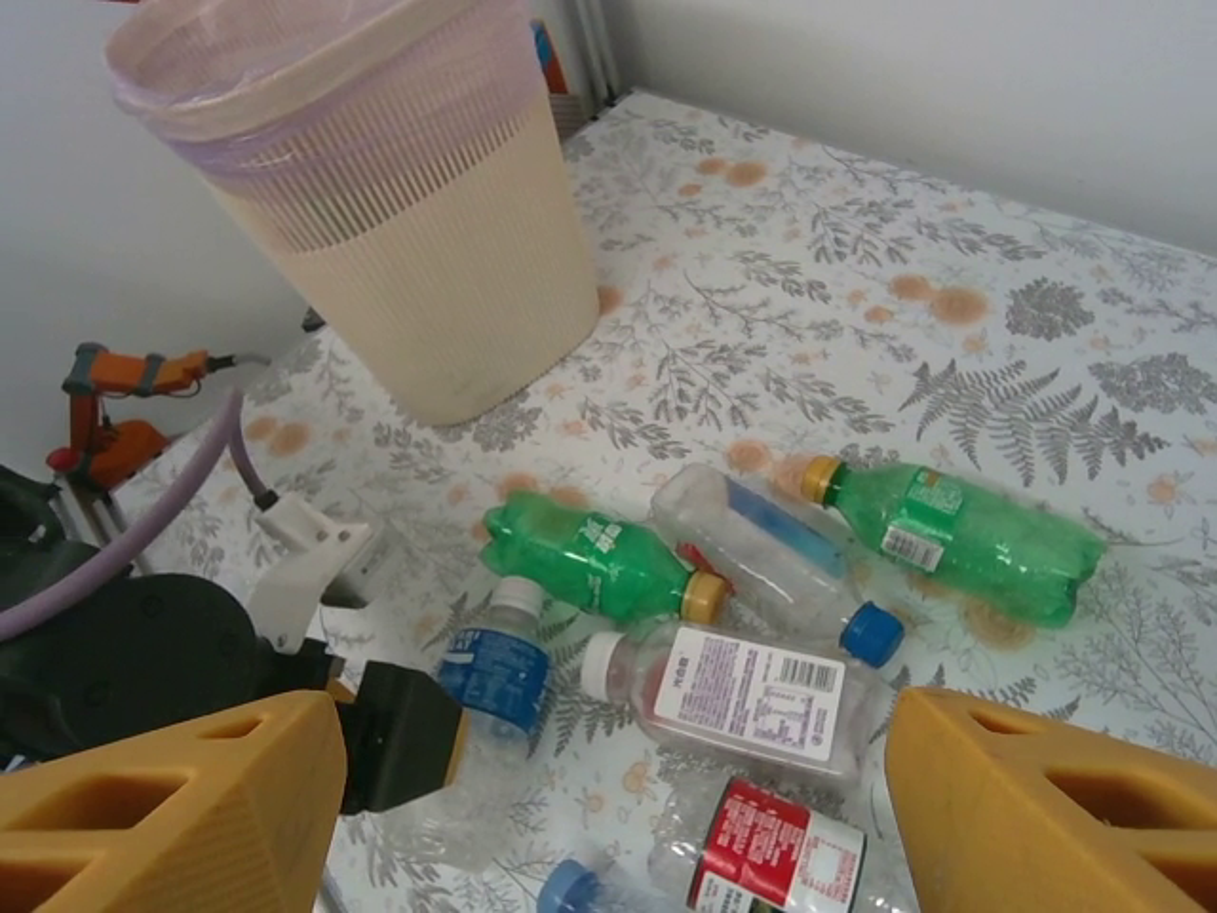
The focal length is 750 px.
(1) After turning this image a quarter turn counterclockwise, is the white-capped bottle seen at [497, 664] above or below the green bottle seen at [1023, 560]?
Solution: below
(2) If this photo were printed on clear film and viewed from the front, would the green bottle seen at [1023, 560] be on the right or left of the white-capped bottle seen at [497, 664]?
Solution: right
